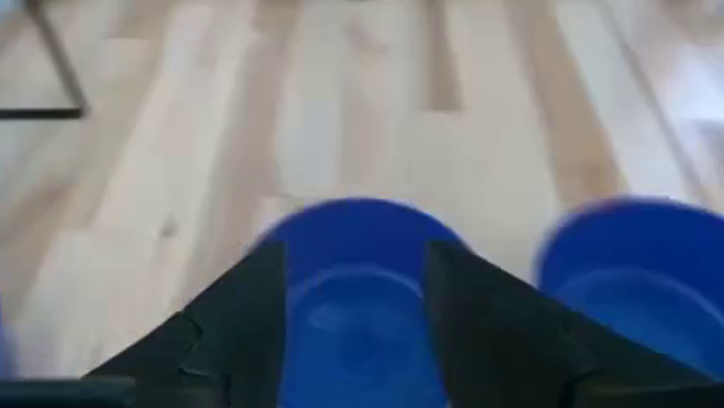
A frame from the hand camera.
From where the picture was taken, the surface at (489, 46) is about 18.3 in away.
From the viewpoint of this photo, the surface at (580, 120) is 16.0 in away.
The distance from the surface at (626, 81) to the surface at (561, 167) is 4.3 in.
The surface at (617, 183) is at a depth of 14.5 in.
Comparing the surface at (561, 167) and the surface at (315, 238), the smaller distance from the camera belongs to the surface at (315, 238).
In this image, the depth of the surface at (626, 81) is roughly 17.0 in.
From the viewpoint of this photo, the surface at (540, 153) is 15.2 in away.
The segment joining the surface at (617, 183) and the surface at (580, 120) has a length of 2.3 in.
